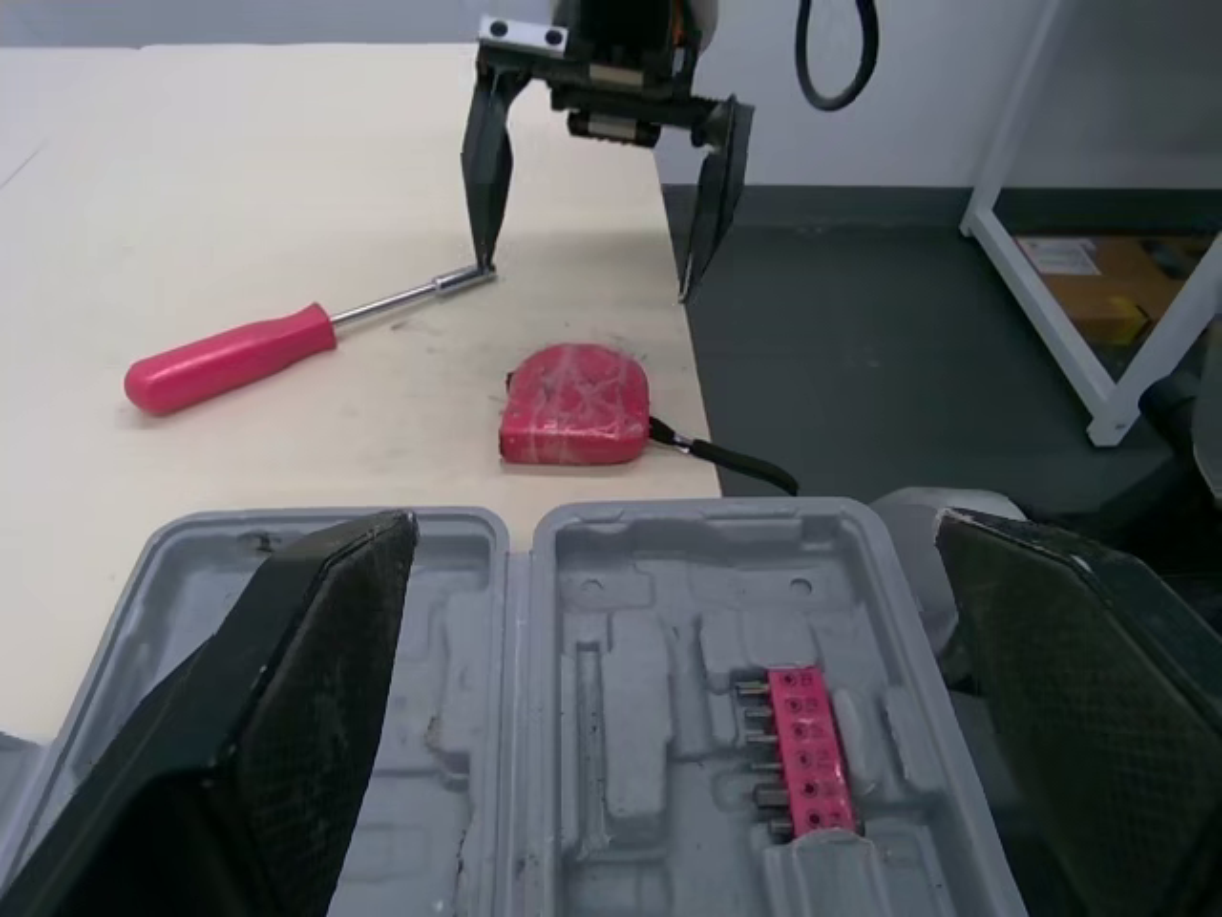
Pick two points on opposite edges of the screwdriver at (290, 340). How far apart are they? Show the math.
Real size: about 16.8 cm
Edges: (128, 395), (494, 273)
Size in the image = sqrt((494 - 128)^2 + (395 - 273)^2) = 386 px
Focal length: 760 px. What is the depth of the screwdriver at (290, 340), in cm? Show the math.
Depth = focal length * real size / size in the image = 760 * 16.8 / 386 = 33.1 cm
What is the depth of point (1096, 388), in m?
1.134
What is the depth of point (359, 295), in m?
0.364
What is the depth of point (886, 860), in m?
0.191
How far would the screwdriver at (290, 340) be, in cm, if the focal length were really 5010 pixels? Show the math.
Depth = focal length * real size / size in the image = 5010 * 16.8 / 386 = 218.1 cm
